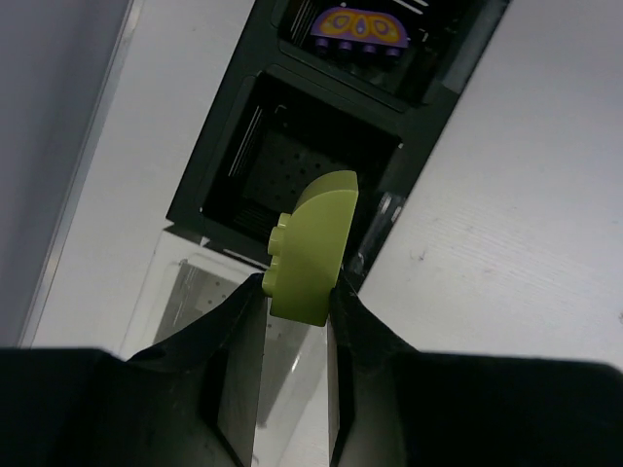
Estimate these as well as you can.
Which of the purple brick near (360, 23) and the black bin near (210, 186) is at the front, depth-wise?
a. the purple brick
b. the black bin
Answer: b
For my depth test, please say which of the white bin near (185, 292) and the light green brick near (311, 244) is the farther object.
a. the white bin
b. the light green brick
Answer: a
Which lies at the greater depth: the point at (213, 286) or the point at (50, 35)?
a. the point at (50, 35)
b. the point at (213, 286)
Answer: a
